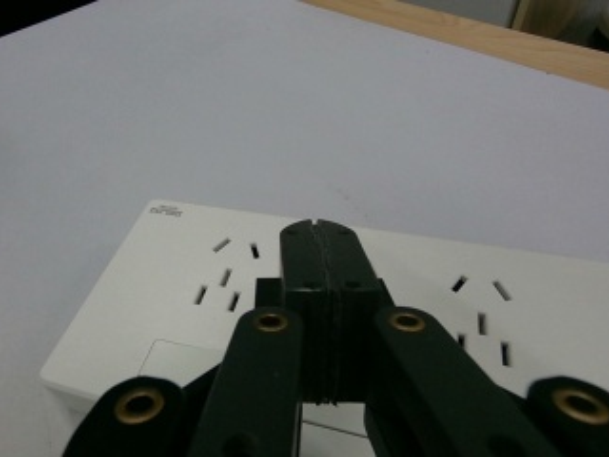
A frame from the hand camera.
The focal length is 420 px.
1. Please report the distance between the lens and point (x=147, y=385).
approximately 5.7 cm
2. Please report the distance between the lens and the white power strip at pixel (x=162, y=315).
approximately 14.1 cm
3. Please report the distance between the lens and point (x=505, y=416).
approximately 5.1 cm
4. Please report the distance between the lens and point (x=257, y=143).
approximately 24.2 cm
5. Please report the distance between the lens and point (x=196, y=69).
approximately 30.5 cm
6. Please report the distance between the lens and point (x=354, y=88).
approximately 27.7 cm
